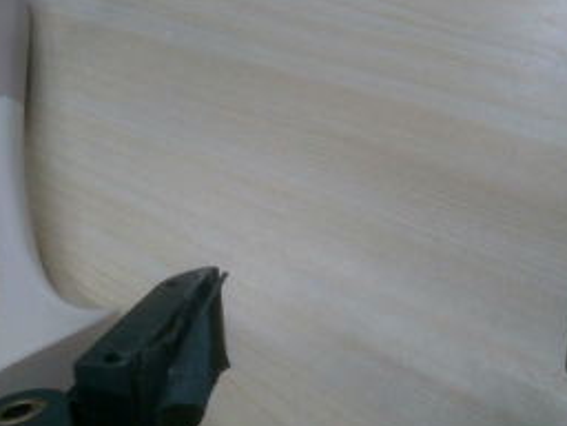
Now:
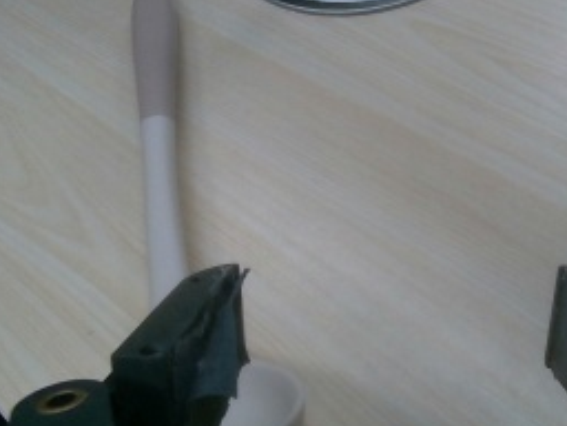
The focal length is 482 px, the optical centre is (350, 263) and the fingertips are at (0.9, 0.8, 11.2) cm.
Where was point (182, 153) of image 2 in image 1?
[31, 133]
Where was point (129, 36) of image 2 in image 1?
out of view
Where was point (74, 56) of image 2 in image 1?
out of view
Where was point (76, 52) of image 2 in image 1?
out of view
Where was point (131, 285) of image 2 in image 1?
out of view
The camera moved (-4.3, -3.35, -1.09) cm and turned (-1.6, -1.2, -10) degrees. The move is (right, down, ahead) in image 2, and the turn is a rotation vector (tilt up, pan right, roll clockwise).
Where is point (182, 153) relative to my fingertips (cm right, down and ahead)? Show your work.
Same point in image 1: (31, 133)
Lens distortion: small
Corrected for the turn = (31, 133) rotated by (1.6, 1.2, 10) degrees = (71, 68)
Shift in x = 71 − 182 = -111 px
Pixels from centre = 71 − 350 = -279 px
Depth = (focal length × move right − pixels from centre × move ahead) / shift = (482 × (-4.3) − (-279) × (-1.09)) / (-111) = (-2072.6 − 304.11) / (-111) = -2376.71 / (-111) = 21.4 cm
Right of the camera = (x − centre x) × depth / focal length = (182 − 350) × 21.4 / 482 = -7.5 cm
Down from the camera = (y − centre y) × depth / focal length = (153 − 263) × 21.4 / 482 = -4.9 cm
Offset = (right, down, depth) − fingertips = (-7.5, -4.9, 21.4) − (0.9, 0.8, 11.2) = (-8.4, -5.7, 10.2) cm
Would the fingertips close on that exact spot? no
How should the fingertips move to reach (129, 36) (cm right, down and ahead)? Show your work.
Same point in image 1: out of view, so can't triangulate
Depth ≈ 26.6 cm
Right of the camera = (x − centre x) × depth / focal length = (129 − 350) × 26.6 / 482 = -12.2 cm
Down from the camera = (y − centre y) × depth / focal length = (36 − 263) × 26.6 / 482 = -12.5 cm
Offset = (right, down, depth) − fingertips = (-12.2, -12.5, 26.6) − (0.9, 0.8, 11.2) = (-13.1, -13.3, 15.4) cm
Would the fingertips close on that exact spot? no
